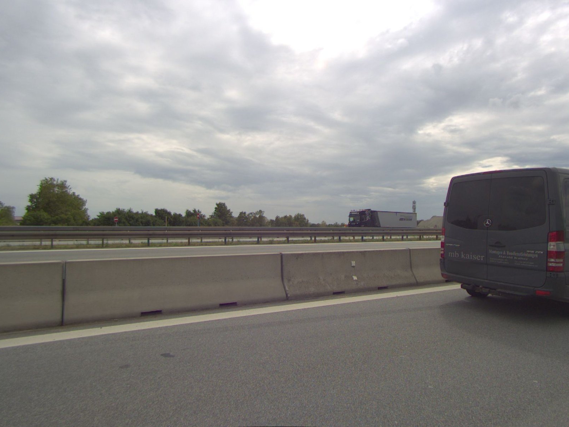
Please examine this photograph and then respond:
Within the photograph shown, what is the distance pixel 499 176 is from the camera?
4743 mm

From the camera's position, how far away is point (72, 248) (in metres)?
13.9

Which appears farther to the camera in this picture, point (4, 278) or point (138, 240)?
point (138, 240)

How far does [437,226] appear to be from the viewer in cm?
553

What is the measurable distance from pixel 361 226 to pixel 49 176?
5926 centimetres

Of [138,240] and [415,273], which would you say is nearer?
[415,273]

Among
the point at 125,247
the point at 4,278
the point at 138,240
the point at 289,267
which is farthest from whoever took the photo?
the point at 138,240

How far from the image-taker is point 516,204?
15.3ft

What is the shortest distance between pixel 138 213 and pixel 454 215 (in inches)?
2149

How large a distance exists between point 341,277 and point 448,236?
8.26ft

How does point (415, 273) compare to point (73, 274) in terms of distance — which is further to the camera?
point (415, 273)

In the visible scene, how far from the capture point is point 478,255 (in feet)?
15.9

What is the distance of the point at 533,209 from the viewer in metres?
4.85

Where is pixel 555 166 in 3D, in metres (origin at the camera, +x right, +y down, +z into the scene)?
(4.10, -0.68, 5.36)

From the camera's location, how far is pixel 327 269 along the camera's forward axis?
713cm

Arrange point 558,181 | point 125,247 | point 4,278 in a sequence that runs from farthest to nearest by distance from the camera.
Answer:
point 125,247 → point 558,181 → point 4,278

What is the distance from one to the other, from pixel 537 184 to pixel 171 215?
6128 cm

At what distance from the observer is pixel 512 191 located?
15.5 feet

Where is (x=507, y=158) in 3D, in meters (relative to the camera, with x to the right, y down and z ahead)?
(3.03, -0.71, 4.81)

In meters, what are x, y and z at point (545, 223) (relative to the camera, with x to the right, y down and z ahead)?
(3.71, 0.13, 5.04)

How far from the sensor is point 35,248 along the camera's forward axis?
43.7 feet

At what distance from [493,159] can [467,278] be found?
1.61 meters

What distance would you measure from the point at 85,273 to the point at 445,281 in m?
5.20
